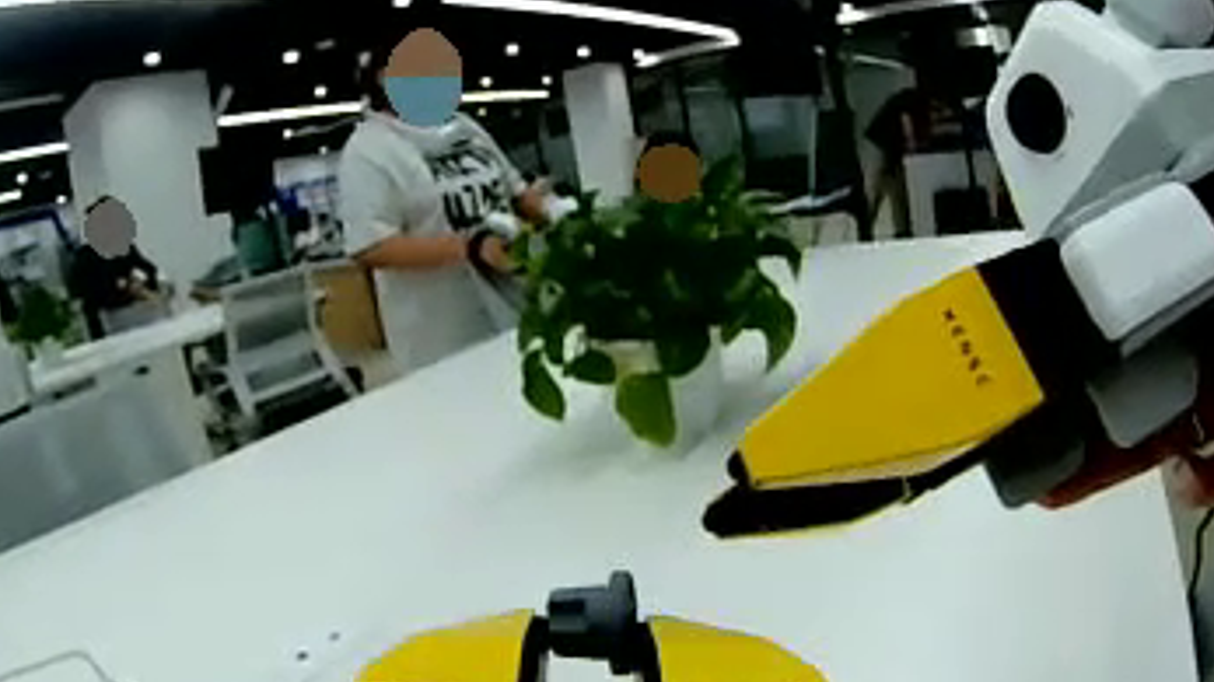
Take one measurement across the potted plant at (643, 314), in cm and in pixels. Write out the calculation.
True span ≈ 28.4 cm
Endpoints: (519, 346), (770, 283)
Span in the image = sqrt((770 - 519)^2 + (346 - 283)^2) = 259 px
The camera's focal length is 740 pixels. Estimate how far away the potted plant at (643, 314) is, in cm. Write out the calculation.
Depth = focal length * true span / span in the image = 740 * 28.4 / 259 = 81.1 cm
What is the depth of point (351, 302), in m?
4.874
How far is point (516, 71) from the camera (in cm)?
557.2
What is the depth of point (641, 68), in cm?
565.9
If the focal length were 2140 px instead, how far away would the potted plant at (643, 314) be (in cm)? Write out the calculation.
Depth = focal length * true span / span in the image = 2140 * 28.4 / 259 = 234.7 cm
